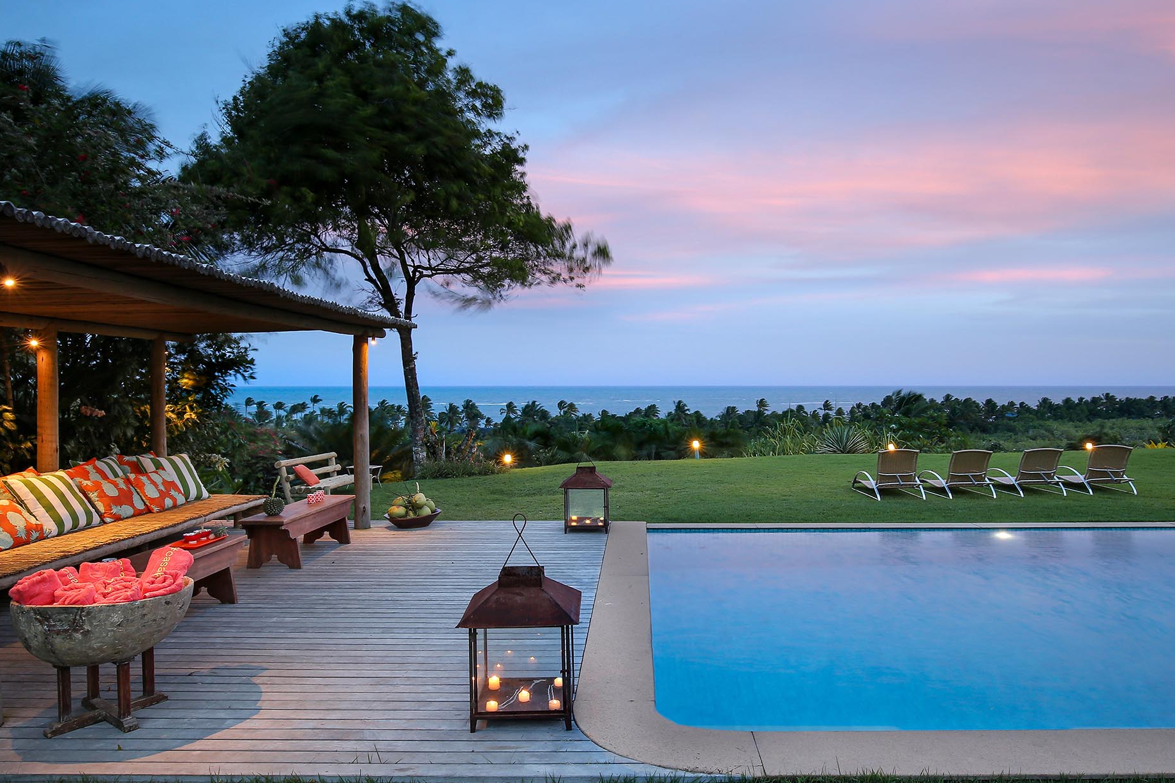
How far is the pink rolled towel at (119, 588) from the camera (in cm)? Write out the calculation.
Edges: (96, 599), (142, 593)
True size ≈ 20.9 cm
Size in pixels = √((142 - 96)² + (599 - 593)²) = 46 px
Focal length ≈ 710 px
Distance from the camera = focal length × true size / size in pixels = 710 × 20.9 / 46 = 322.6 cm
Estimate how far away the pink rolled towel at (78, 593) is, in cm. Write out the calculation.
Edges: (54, 594), (97, 593)
True size ≈ 18.8 cm
Size in pixels = √((97 - 54)² + (594 - 593)²) = 43 px
Distance from the camera = focal length × true size / size in pixels = 710 × 18.8 / 43 = 310.4 cm
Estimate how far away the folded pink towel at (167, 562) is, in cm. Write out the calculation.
Edges: (142, 573), (193, 563)
True size ≈ 25.0 cm
Size in pixels = √((193 - 142)² + (573 - 563)²) = 52 px
Distance from the camera = focal length × true size / size in pixels = 710 × 25.0 / 52 = 341.3 cm
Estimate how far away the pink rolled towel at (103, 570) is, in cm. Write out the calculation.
Edges: (78, 573), (133, 567)
True size ≈ 26.7 cm
Size in pixels = √((133 - 78)² + (573 - 567)²) = 55 px
Distance from the camera = focal length × true size / size in pixels = 710 × 26.7 / 55 = 344.7 cm
